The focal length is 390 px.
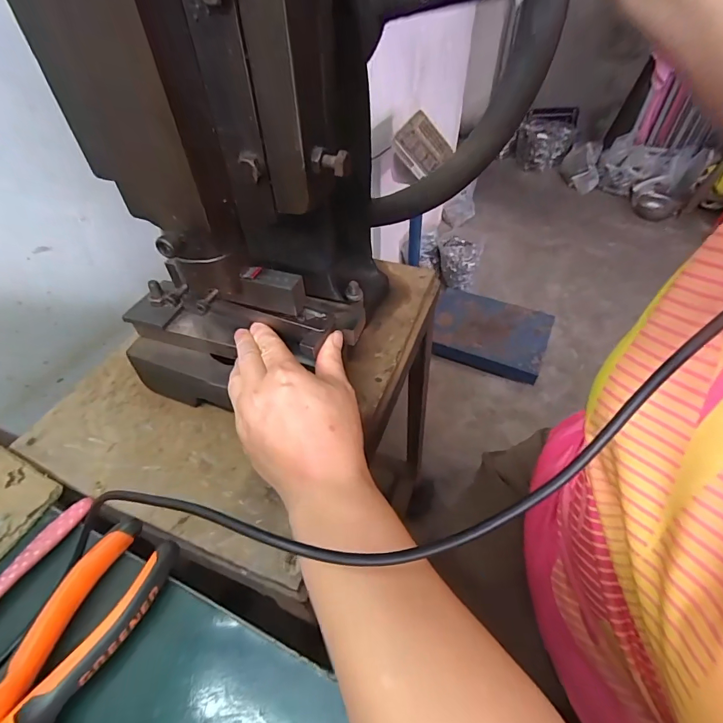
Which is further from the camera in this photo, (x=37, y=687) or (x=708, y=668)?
(x=37, y=687)

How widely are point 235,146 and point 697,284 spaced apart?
252 millimetres

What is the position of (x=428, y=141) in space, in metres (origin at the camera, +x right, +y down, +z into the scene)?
(0.180, -0.588, 1.049)

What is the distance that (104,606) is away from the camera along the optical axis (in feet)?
0.815

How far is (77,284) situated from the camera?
19.53 inches

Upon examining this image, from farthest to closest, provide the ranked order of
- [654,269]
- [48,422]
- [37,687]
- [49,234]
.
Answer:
[654,269] > [49,234] > [48,422] > [37,687]

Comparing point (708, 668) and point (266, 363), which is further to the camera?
point (266, 363)

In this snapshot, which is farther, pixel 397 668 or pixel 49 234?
pixel 49 234

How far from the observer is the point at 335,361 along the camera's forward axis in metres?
0.299

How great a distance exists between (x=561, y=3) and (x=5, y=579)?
571mm

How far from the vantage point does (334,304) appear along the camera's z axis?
0.368m

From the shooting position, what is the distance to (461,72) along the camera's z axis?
1.364m

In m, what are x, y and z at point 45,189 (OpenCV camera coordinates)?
(-0.347, -0.189, 0.432)

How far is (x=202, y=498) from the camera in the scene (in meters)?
0.320

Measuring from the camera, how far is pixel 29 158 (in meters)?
0.412

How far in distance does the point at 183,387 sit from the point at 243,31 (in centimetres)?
27.6

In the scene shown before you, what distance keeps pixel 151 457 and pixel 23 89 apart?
38.4cm

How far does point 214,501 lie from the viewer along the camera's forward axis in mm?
318

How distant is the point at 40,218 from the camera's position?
436 mm

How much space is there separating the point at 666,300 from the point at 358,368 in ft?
0.868

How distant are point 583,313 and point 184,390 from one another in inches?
60.41

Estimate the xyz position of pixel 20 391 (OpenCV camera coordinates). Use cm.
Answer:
(-41.4, 3.7, 47.7)

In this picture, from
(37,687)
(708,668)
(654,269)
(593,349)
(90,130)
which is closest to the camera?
(708,668)
